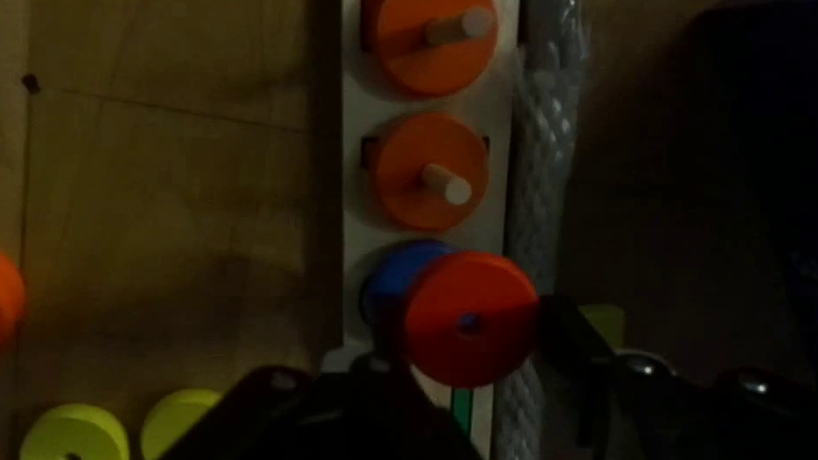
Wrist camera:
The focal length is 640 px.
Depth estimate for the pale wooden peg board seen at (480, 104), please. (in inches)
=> ~7.7 inches
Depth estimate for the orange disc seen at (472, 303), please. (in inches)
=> ~6.3 inches
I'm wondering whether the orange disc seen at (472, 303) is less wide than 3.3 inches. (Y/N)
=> Y
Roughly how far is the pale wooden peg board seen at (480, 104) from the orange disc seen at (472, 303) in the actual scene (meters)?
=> ~0.069 meters
